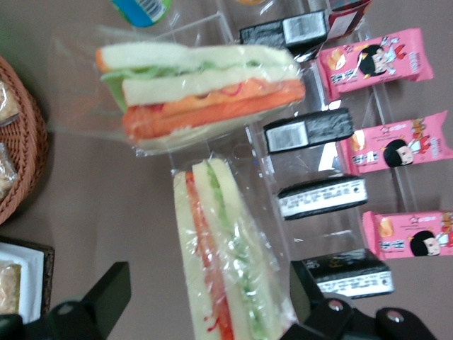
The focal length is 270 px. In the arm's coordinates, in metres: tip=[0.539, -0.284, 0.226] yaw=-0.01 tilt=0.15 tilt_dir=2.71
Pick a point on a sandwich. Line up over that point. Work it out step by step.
Sandwich: at (239, 302)
Where the gripper would land: (216, 256)
Offset right in the image ≈ 0.015 m
Offset up in the image ≈ -0.019 m
Image right, in the arm's axes = (cos(yaw), sin(yaw)) = (cos(-0.01), sin(-0.01)) = (1.000, -0.010)
Image up, in the arm's axes = (-sin(yaw), cos(yaw)) = (0.010, 1.000)
Move = offset right × image right + offset up × image up = 0.015 × (1.000, -0.010) + (-0.019) × (0.010, 1.000) = (0.015, -0.019) m
Target = tip + move = (0.539, -0.284) + (0.015, -0.019) = (0.554, -0.303) m
Distance to move = √(0.015² + (-0.019)²) = 0.024 m
Already lined up (within 0.02 m)? 0.024 ≥ 0.02, so no
